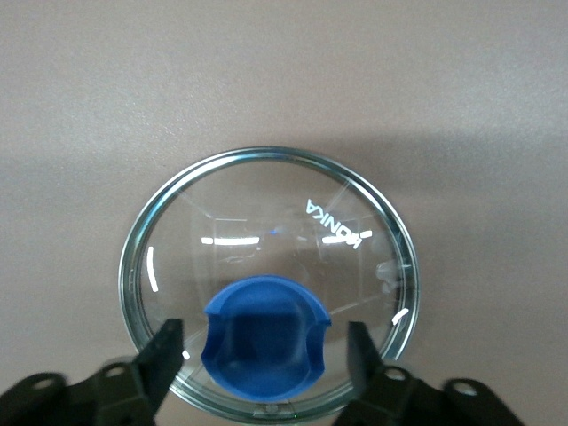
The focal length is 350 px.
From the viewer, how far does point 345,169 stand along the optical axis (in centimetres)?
18.6

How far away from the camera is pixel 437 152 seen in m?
0.186

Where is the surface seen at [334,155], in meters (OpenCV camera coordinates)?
(0.026, -0.033, 0.186)

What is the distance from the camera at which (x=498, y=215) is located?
0.193 m

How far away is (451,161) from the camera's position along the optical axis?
7.38 inches

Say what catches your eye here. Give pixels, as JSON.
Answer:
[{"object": "clear glass lid", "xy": [267, 240]}]

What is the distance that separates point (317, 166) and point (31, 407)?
0.149 meters

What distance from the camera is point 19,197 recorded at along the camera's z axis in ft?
0.620

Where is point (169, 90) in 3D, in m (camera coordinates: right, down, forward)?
(-0.062, -0.066, 0.179)

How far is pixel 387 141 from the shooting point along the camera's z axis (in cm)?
18.5

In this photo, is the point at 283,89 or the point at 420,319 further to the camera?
the point at 420,319

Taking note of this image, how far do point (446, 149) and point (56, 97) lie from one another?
8.26 inches

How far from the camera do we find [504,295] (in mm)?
203

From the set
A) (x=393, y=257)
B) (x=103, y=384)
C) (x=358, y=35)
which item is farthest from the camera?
(x=393, y=257)

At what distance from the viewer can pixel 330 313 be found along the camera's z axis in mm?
203

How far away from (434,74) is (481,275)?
0.383ft

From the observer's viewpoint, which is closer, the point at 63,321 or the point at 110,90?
the point at 110,90

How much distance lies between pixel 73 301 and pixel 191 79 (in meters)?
0.145
